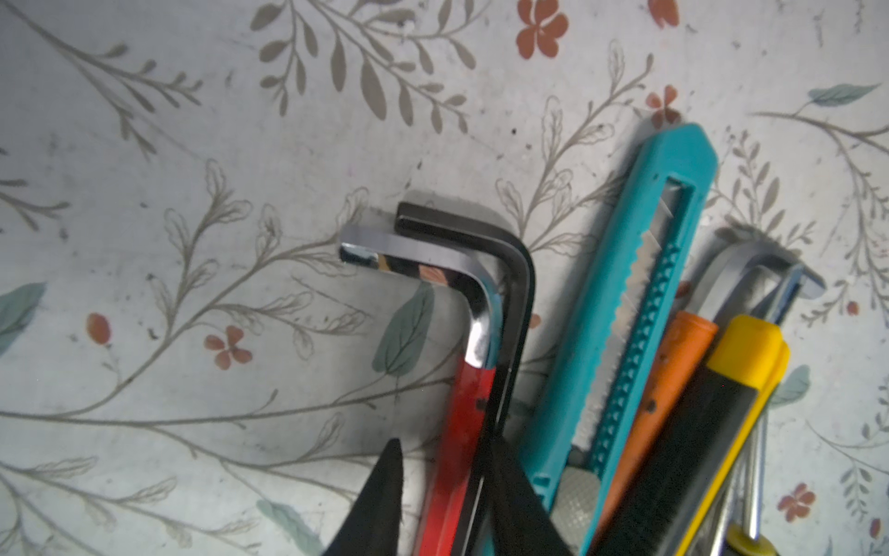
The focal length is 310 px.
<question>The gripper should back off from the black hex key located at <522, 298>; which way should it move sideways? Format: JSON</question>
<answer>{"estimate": "left"}</answer>
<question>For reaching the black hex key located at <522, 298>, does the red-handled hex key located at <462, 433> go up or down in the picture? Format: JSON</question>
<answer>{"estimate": "up"}</answer>
